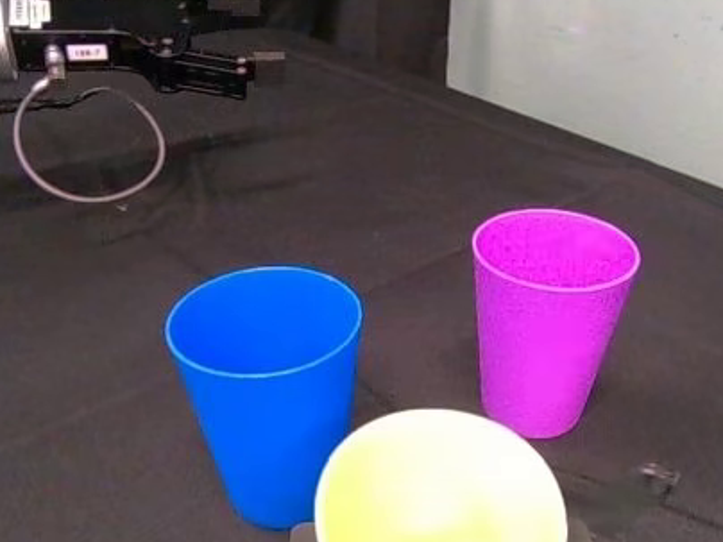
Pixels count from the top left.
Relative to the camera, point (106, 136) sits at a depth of 60.7cm.
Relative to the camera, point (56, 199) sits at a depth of 50.7cm.
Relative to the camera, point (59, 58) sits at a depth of 40.5cm.
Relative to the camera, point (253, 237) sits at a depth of 45.4cm.
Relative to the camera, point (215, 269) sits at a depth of 42.1cm.
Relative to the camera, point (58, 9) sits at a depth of 41.6cm.
